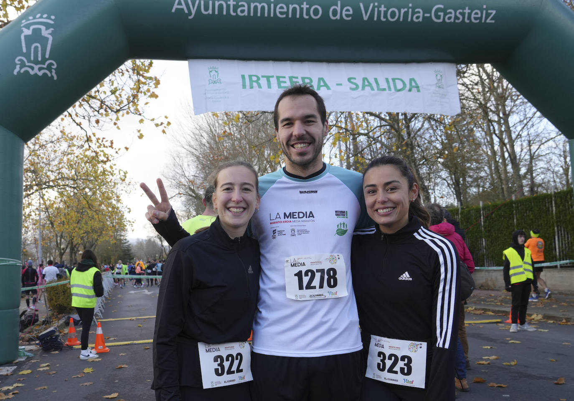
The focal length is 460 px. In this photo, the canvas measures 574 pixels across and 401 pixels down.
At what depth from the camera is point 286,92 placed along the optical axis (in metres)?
2.74

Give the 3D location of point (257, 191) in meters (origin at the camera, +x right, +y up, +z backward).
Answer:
(-0.17, 0.05, -2.66)

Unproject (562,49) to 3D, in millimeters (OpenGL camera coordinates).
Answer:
(3271, 1800, -5465)

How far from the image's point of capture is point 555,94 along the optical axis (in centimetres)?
571

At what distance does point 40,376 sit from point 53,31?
15.9 ft

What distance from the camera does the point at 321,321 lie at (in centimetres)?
238

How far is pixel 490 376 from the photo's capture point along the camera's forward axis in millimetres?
5758

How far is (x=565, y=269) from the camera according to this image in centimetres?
1317

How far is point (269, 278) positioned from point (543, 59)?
4.94 m

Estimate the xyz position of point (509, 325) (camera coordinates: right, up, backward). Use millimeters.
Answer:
(4514, -2535, -9344)

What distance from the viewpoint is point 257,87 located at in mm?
5680

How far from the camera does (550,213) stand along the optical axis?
46.0 feet

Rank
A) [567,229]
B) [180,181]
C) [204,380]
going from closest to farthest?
[204,380] < [567,229] < [180,181]

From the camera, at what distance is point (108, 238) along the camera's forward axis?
40.3 meters

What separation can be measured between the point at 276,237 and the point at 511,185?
28080 mm

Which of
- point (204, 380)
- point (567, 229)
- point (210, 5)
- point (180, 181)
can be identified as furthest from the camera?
point (180, 181)

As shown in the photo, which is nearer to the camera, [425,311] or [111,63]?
[425,311]

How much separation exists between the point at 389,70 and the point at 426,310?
4.19 metres

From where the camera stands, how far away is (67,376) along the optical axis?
679 cm

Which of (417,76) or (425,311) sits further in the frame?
(417,76)

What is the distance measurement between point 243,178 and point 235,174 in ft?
0.18

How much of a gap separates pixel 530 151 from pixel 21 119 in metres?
29.1

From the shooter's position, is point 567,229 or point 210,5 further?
point 567,229
